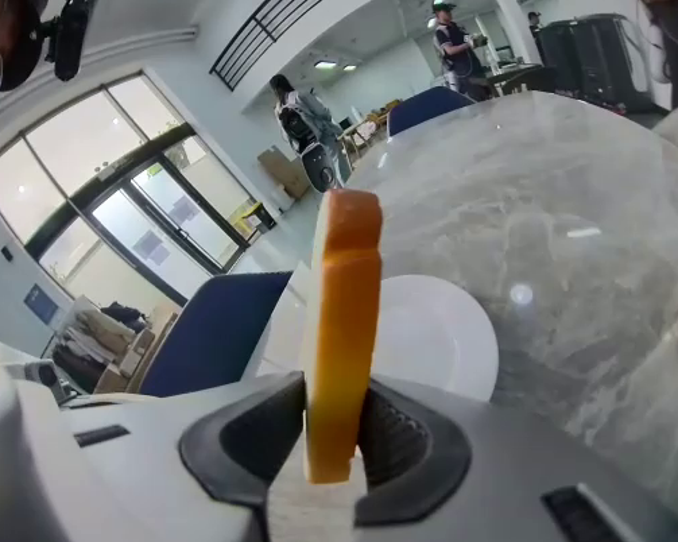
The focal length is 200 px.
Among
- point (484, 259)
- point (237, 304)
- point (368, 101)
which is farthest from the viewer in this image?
point (368, 101)

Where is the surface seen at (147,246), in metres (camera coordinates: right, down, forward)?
(-2.896, -0.402, 2.351)

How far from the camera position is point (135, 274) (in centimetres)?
218.6

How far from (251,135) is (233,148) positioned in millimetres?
648

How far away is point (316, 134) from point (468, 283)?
1852 millimetres

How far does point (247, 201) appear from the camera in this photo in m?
3.94

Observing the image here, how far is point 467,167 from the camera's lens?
0.930 feet

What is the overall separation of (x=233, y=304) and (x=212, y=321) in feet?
0.16

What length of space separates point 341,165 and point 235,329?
1941 mm

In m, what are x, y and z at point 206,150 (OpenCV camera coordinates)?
(-2.581, -2.438, 3.250)

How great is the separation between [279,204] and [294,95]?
2870 millimetres

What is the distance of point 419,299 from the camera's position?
0.563 ft

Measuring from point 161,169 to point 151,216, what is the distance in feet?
2.95

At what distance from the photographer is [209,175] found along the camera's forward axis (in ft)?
10.80

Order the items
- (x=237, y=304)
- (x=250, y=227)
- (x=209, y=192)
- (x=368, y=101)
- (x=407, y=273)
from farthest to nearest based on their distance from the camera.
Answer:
1. (x=368, y=101)
2. (x=250, y=227)
3. (x=209, y=192)
4. (x=237, y=304)
5. (x=407, y=273)

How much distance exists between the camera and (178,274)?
2.71m

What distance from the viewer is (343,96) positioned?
579.1 centimetres

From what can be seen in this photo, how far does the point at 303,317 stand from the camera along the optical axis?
24.8cm

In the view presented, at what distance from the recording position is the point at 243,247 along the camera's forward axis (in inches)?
145.88

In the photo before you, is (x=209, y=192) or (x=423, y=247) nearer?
(x=423, y=247)

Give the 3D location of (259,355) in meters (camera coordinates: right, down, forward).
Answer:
(-0.103, 0.111, 0.242)

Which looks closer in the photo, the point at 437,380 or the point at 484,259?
the point at 437,380
